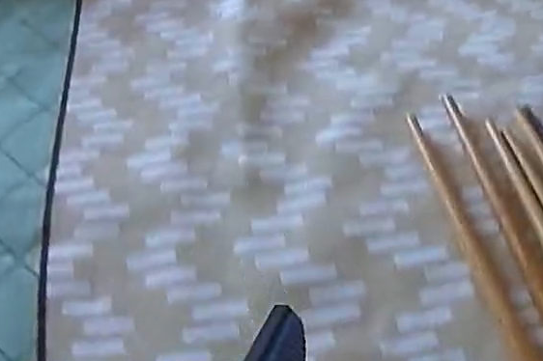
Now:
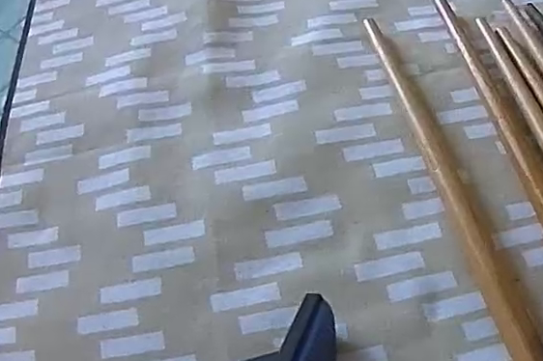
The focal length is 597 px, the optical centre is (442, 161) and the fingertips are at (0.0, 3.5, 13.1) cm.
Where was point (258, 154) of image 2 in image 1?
[292, 243]
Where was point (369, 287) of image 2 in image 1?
out of view
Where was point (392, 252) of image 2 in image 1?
[412, 332]
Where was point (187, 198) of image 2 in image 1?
[231, 280]
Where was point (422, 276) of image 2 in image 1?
[437, 353]
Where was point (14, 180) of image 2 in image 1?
[63, 252]
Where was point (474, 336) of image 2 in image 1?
out of view
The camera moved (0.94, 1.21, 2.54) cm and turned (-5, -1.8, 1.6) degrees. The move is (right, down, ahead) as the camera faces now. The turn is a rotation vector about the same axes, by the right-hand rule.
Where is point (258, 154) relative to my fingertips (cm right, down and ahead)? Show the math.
In image 1: (292, 243)
Lens distortion: small
With the camera's turn undone = (292, 243) rotated by (5, 1.8, -1.6) degrees = (315, 194)
Disparity in x = 315 - 258 = 57 px
Pixels from centre = 315 - 442 = -127 px
Depth = (focal length * move right - pixels from centre * move ahead) / disparity = (597 * 0.94 - (-127) * 2.54) / 57 = (561.18 - (-322.58)) / 57 = 883.76 / 57 = 15.5 cm
Right of the camera = (x - centre x) * depth / focal length = (258 - 442) * 15.5 / 597 = -4.8 cm
Down from the camera = (y - centre y) * depth / focal length = (154 - 161) * 15.5 / 597 = -0.2 cm
Offset = (right, down, depth) - fingertips = (-4.8, -0.2, 15.5) - (0.0, 3.5, 13.1) = (-4.8, -3.7, 2.4) cm
Between the fingers? no
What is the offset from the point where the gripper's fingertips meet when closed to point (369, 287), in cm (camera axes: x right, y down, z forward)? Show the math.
In image 1: out of view, so can't triangulate
Depth by eye ≈ 13.3 cm
Right of the camera = (x - centre x) * depth / focal length = (369 - 442) * 13.3 / 597 = -1.6 cm
Down from the camera = (y - centre y) * depth / focal length = (287 - 161) * 13.3 / 597 = 2.8 cm
Offset = (right, down, depth) - fingertips = (-1.6, 2.8, 13.3) - (0.0, 3.5, 13.1) = (-1.6, -0.7, 0.2) cm
Between the fingers? yes
